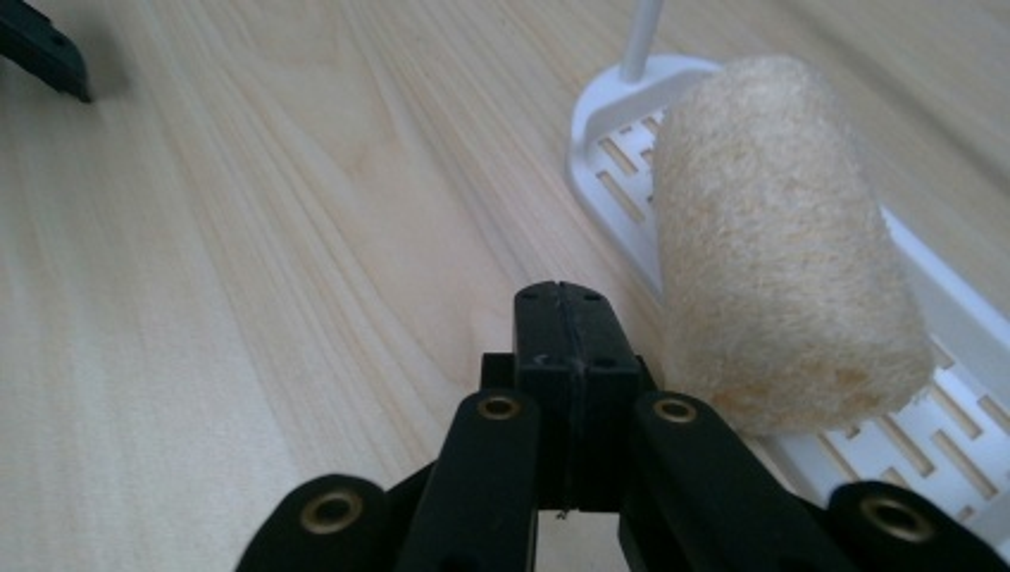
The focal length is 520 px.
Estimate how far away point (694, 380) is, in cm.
11.7
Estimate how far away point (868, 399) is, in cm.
10.0
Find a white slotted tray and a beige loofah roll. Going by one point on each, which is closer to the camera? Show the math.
White slotted tray: at (934, 446), depth ≈ 13.1 cm
Beige loofah roll: at (794, 344), depth ≈ 9.9 cm
Depths: 9.9 < 13.1
Closer: beige loofah roll
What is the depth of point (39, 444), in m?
0.13
